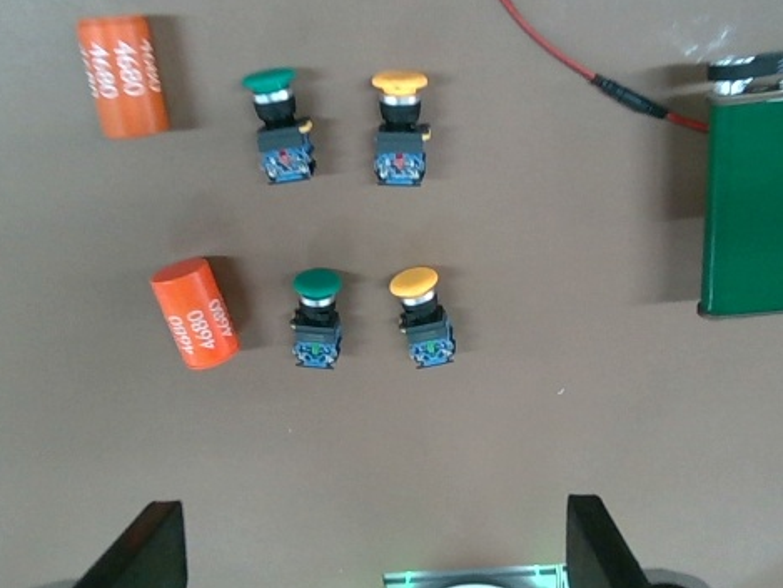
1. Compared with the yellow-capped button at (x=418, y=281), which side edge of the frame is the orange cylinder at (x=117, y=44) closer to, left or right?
left
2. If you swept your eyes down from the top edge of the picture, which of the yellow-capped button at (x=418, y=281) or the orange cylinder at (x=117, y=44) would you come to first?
the orange cylinder
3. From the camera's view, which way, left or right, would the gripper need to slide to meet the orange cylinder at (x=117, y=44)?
left
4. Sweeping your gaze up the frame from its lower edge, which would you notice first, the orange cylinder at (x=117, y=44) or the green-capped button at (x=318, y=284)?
the green-capped button
